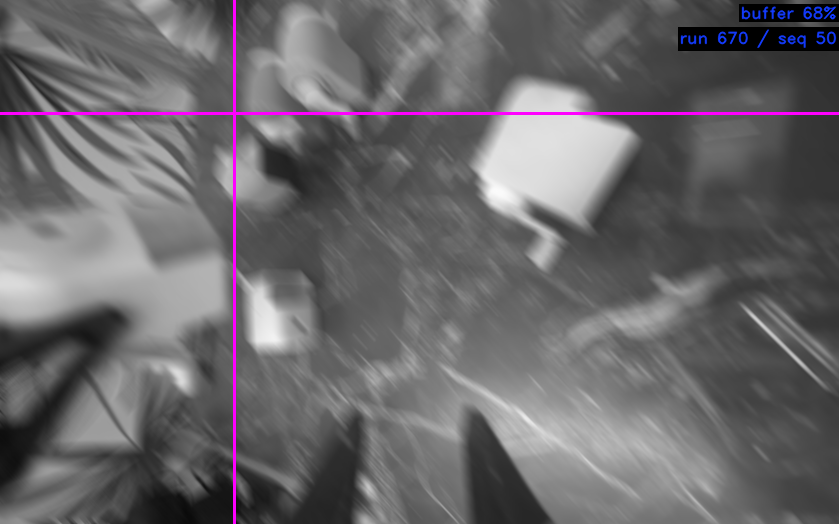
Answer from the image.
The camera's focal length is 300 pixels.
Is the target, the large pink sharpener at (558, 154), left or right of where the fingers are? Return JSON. {"value": "right"}
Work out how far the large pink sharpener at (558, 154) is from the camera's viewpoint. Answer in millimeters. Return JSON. {"value_mm": 170}
